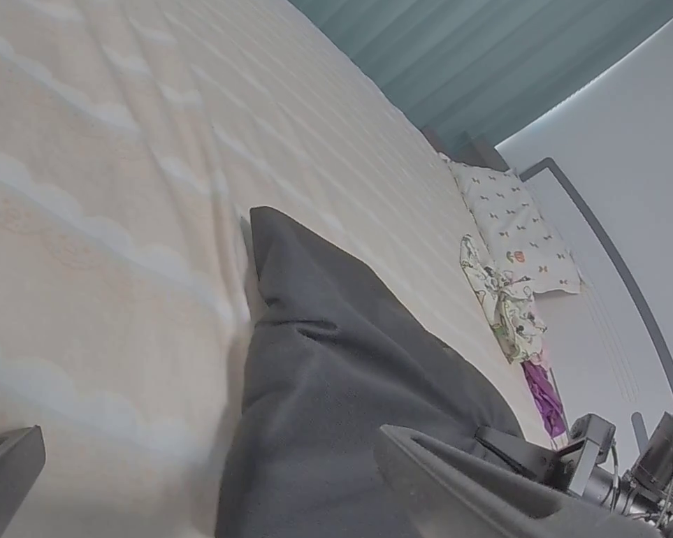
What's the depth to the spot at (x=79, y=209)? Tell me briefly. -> The camera sees the spot at (x=79, y=209) at a depth of 13.1cm.
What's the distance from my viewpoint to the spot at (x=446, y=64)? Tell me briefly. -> The depth of the spot at (x=446, y=64) is 164.9cm.
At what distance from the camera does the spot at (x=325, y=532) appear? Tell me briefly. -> The camera is separated from the spot at (x=325, y=532) by 14.8cm.
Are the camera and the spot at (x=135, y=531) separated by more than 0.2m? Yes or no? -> No.
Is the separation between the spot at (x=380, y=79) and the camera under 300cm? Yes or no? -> Yes.
